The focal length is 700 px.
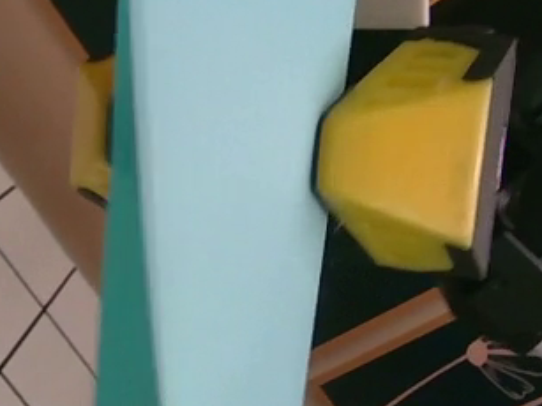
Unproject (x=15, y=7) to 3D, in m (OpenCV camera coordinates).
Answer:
(-0.262, -0.201, 0.686)

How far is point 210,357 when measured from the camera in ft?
0.456

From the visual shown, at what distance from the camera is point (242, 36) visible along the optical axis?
134 millimetres

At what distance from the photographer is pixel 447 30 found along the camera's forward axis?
0.615 ft

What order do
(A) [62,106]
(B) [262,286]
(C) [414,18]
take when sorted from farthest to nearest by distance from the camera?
(A) [62,106] → (C) [414,18] → (B) [262,286]

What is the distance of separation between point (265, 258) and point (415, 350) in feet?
2.201

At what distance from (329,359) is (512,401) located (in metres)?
0.198

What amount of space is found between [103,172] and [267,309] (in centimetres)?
5.0

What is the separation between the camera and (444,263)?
17.2 centimetres

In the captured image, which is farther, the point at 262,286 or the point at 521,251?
the point at 521,251

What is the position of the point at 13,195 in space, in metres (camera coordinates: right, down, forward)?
(-0.246, -0.008, 0.640)

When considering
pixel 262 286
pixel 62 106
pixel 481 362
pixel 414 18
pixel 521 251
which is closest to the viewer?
pixel 262 286

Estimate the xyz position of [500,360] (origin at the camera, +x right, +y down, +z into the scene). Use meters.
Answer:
(0.241, 0.169, 0.787)

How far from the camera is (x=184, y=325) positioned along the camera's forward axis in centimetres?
13.2

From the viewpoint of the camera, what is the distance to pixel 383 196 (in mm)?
151

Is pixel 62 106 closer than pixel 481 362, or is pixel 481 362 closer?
pixel 62 106

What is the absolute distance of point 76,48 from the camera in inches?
27.56

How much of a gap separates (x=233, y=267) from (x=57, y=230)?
1.893ft

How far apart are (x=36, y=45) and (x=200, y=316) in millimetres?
633

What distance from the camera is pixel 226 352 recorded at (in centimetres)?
14.3

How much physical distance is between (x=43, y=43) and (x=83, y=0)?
2.40 inches

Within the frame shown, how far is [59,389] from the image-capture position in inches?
21.62

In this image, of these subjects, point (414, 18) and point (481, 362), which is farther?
point (481, 362)
